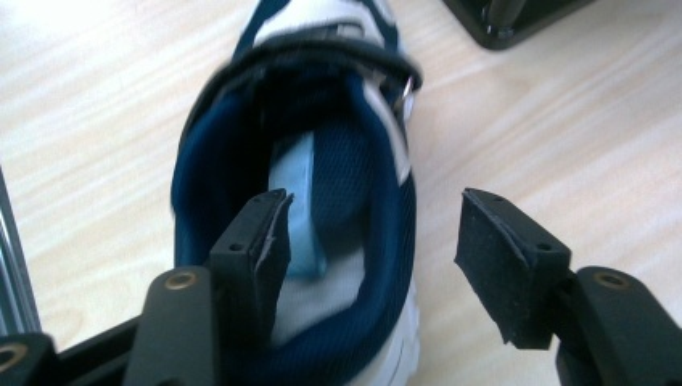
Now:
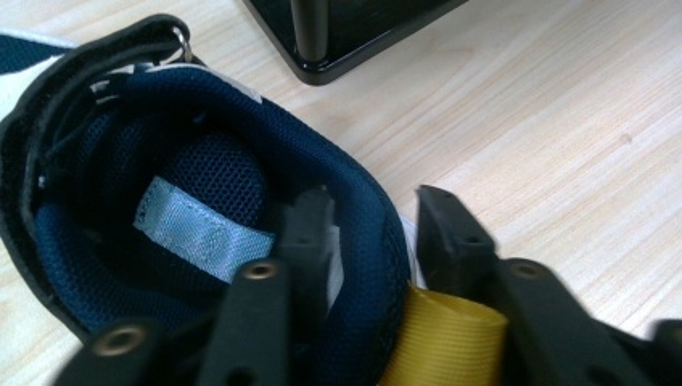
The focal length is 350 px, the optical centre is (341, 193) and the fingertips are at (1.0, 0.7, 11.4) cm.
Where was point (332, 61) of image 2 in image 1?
[514, 28]
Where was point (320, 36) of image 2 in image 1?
[515, 2]
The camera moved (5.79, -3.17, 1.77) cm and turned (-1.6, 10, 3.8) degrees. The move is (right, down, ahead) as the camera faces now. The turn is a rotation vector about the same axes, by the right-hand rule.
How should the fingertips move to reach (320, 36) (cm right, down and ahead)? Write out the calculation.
In image 1: (515, 2)
Lens distortion: small
Without the rotation = (515, 2) rotated by (1.6, -10, -3.8) degrees = (434, -7)
Parallax in x = 434 − 320 = 114 px
Pixels from centre = 434 − 341 = 93 px
Depth = (focal length × move right − pixels from centre × move ahead) / parallax = (350 × 5.79 − 93 × 1.77) / 114 = (2026.5 − 164.61) / 114 = 1861.89 / 114 = 16.3 cm
Right of the camera = (x − centre x) × depth / focal length = (320 − 341) × 16.3 / 350 = -1.0 cm
Down from the camera = (y − centre y) × depth / focal length = (36 − 193) × 16.3 / 350 = -7.3 cm
Offset = (right, down, depth) − fingertips = (-1.0, -7.3, 16.3) − (1.0, 0.7, 11.4) = (-2.0, -8.0, 4.9) cm
Between the fingers? no
